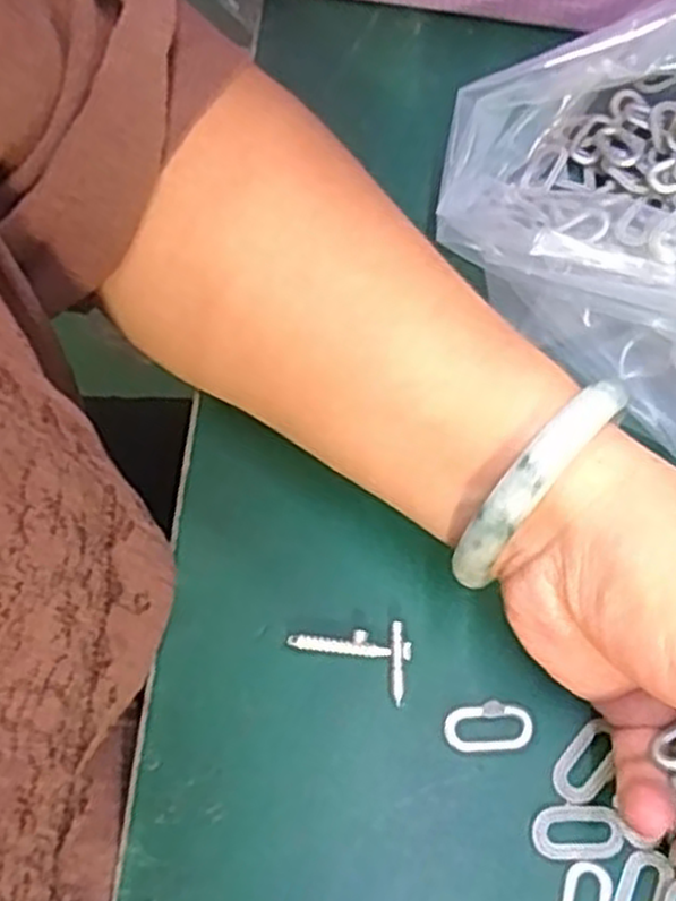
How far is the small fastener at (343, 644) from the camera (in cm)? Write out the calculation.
Endpoints: (286, 638), (389, 648)
Real span ≈ 3.2 cm
Span in the image = sqrt((389 - 286)^2 + (648 - 638)^2) = 103 px
Focal length ≈ 890 px
Distance from the camera = focal length * real span / span in the image = 890 * 3.2 / 103 = 27.7 cm
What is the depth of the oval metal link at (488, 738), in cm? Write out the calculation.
Endpoints: (442, 730), (533, 723)
Real span ≈ 2.7 cm
Span in the image = sqrt((533 - 442)^2 + (730 - 723)^2) = 91 px
Distance from the camera = focal length * real span / span in the image = 890 * 2.7 / 91 = 26.4 cm
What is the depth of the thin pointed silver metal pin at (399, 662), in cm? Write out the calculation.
Endpoints: (400, 621), (398, 708)
Real span ≈ 2.7 cm
Span in the image = sqrt((400 - 398)^2 + (708 - 621)^2) = 87 px
Distance from the camera = focal length * real span / span in the image = 890 * 2.7 / 87 = 27.6 cm
